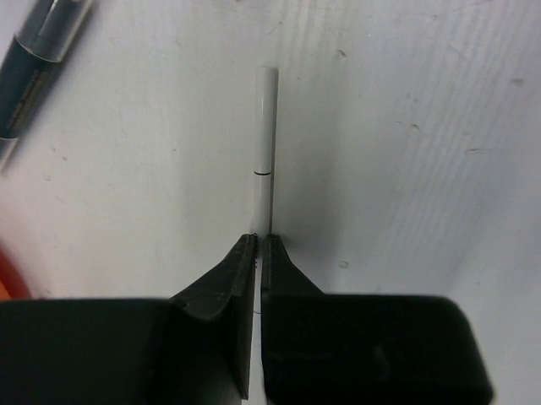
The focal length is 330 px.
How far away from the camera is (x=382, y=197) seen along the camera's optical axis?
0.437 ft

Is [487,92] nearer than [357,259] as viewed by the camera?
Yes

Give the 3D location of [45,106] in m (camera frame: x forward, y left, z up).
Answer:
(0.153, 0.107, 0.047)

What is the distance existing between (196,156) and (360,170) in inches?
2.77

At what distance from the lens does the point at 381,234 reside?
5.51 inches

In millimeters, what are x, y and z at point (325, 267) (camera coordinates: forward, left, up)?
(154, -24, -29)

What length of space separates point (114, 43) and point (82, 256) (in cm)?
12.2

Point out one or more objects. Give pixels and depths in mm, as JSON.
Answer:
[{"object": "thin pale stick", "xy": [267, 110], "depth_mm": 128}]

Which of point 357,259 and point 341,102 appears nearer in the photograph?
point 341,102

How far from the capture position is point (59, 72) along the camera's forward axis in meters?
0.143

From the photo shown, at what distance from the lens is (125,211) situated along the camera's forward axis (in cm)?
16.9

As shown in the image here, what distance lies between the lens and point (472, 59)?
0.348 ft

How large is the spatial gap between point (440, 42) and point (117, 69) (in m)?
0.124

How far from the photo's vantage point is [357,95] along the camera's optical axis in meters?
0.119

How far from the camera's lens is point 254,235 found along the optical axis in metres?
0.147

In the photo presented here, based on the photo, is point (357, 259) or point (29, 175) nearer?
point (357, 259)

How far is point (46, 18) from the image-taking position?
0.409 ft

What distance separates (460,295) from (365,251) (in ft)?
0.150
